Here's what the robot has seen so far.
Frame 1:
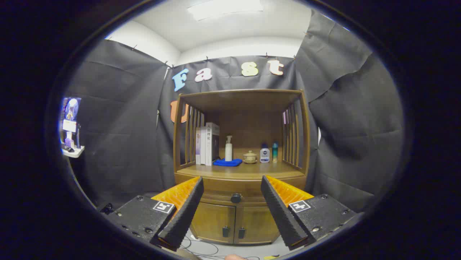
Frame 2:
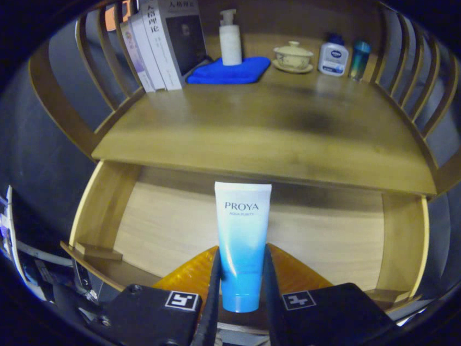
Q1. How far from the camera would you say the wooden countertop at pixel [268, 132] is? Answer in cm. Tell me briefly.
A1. It's about 19.4 cm away.

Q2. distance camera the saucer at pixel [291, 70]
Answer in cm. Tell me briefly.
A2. That's 28.5 cm.

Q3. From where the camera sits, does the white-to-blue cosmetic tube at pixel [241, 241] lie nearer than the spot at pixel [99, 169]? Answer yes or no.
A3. Yes

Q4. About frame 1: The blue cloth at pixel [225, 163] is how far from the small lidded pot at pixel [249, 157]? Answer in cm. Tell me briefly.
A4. Approximately 15.3 cm.

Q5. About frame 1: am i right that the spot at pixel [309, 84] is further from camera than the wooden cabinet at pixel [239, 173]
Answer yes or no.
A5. Yes

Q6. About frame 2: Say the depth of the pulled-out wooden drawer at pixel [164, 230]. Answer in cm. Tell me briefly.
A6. Maybe 26.2 cm.

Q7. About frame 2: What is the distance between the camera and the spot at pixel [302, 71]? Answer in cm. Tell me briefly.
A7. It's 28.1 cm away.

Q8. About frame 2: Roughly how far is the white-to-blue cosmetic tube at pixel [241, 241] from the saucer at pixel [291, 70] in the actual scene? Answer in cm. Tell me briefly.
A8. They're about 36.2 cm apart.

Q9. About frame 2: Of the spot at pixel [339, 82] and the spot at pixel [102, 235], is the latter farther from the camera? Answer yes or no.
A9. No

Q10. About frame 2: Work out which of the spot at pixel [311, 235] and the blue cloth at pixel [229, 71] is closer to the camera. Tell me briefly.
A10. Closer: the spot at pixel [311, 235]

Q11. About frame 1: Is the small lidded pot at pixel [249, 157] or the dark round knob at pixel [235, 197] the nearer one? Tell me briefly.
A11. The dark round knob, by the look of it.

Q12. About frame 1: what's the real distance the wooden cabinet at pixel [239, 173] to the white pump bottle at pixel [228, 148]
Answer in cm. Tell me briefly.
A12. It's about 27.3 cm.

